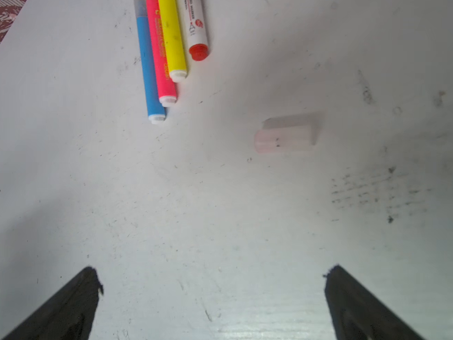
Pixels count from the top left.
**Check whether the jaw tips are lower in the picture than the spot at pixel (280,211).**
yes

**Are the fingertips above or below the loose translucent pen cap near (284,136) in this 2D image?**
below

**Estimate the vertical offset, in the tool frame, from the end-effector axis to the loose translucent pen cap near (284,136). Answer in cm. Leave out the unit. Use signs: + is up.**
2.2

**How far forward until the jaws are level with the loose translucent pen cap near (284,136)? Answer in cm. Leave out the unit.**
7.8

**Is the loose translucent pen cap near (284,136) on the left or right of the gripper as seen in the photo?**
right

